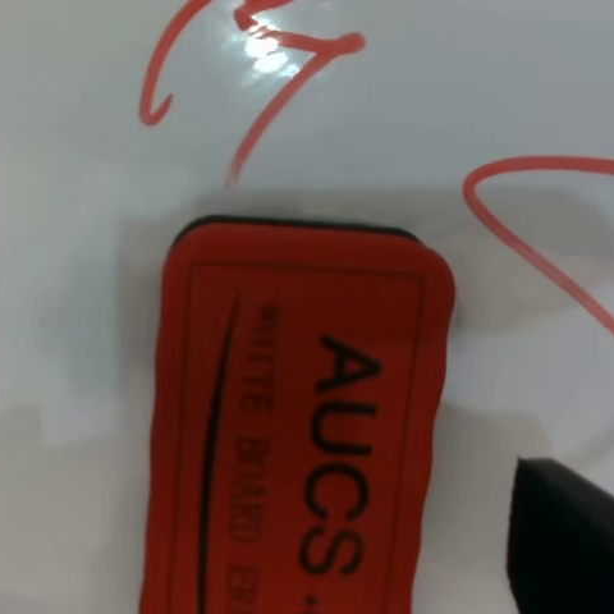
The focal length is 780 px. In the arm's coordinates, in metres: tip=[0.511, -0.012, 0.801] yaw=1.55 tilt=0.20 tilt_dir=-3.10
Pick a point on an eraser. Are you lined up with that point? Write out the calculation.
Eraser: pixel (307, 436)
Going straight down, the gripper lands at: (221, 413)
Error right in the picture ~ 0.018 m
Error up in the picture ~ -0.005 m
Picture right, in the arm's axes = (cos(yaw), sin(yaw)) = (cos(1.55), sin(1.55)) = (0.021, 1.000)
Picture up, in the arm's axes = (-sin(yaw), cos(yaw)) = (-1.000, 0.021)
Move = error right * picture right + error up * picture up = 0.018 * (0.021, 1.000) + (-0.005) * (-1.000, 0.021) = (0.005, 0.018) m
Target = tip + move = (0.511, -0.012) + (0.005, 0.018) = (0.516, 0.006) m
Distance to move = sqrt(0.005**2 + 0.018**2) = 0.019 m
Lined up (within 0.02 m)? 0.019 < 0.02, so yes
